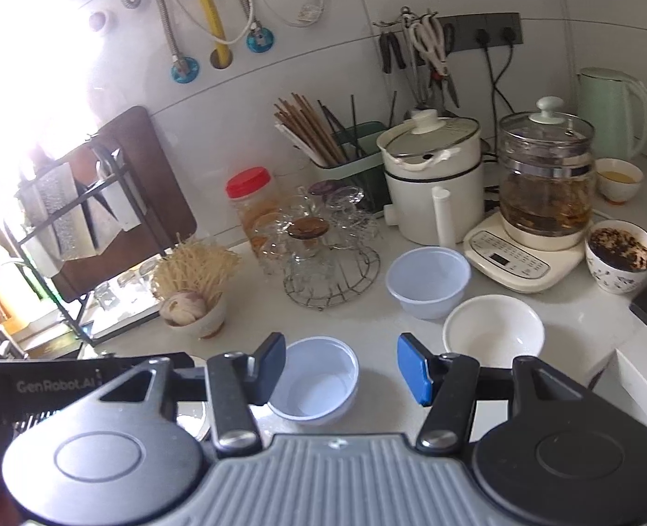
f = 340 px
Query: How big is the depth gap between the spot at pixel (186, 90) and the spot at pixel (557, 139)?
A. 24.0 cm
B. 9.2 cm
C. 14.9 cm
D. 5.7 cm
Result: A
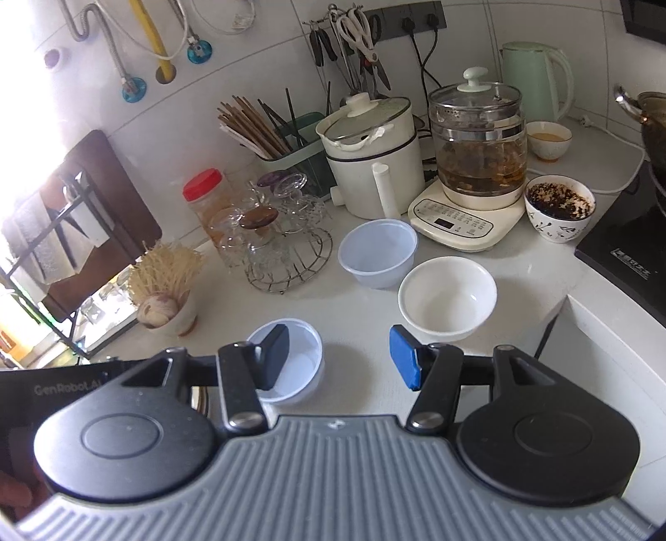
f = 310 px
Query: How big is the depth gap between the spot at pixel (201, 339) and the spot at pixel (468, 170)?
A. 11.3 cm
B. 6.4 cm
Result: B
